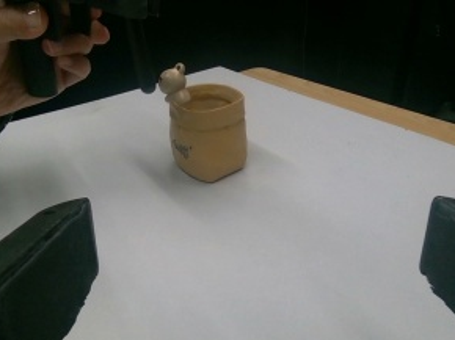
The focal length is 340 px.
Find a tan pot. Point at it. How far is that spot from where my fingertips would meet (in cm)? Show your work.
Where the fingertips would meet: at (253, 214), depth ≈ 11.2 cm
Tan pot: at (207, 133), depth ≈ 31.4 cm
Ahead = object depth − fingertip depth = 31.4 − 11.2 = 20.2 cm
Right of the fingertips ≈ -2.6 cm
Down from the fingertips ≈ -5.9 cm
Straight-line distance = √(ahead² + right² + down²) = √(20.2² + (-2.6)² + (-5.9)²) = 21.2 cm
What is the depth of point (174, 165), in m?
0.375
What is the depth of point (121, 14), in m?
0.209
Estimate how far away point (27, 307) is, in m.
0.061
